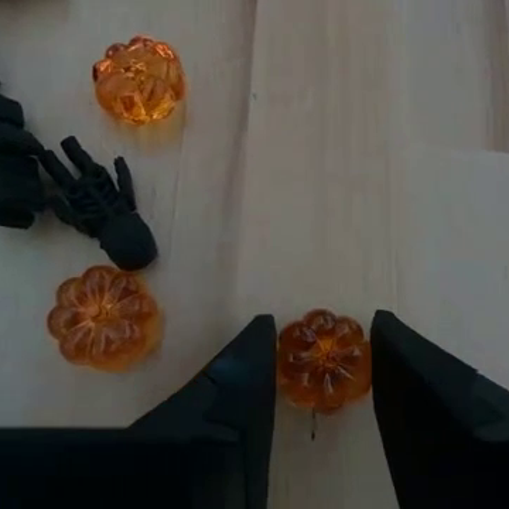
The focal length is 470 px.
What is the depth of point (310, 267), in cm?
11.7
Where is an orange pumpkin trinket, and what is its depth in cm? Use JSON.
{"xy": [105, 318], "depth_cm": 10.4}
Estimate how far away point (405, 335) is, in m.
0.094
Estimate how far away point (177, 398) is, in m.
0.068
